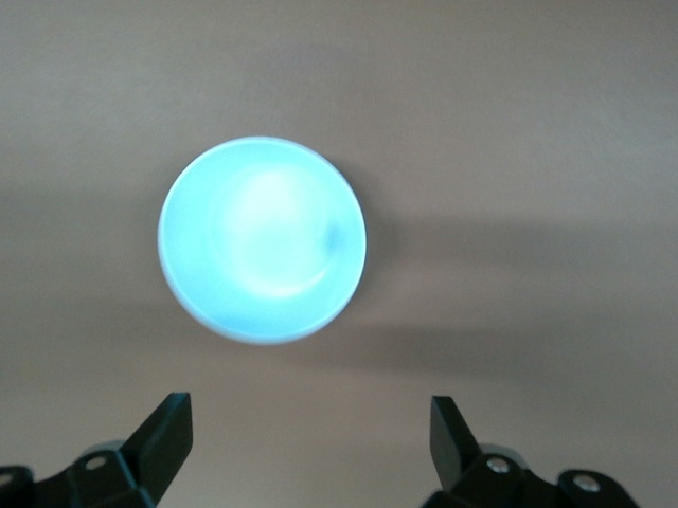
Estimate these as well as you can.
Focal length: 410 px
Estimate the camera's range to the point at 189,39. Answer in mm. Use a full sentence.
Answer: The camera is separated from the point at 189,39 by 251 millimetres.
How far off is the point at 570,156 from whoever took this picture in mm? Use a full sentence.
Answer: The camera sees the point at 570,156 at a depth of 266 millimetres.
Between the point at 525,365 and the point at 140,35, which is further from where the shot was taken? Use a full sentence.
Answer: Of the two, the point at 140,35 and the point at 525,365, the farther is the point at 525,365.
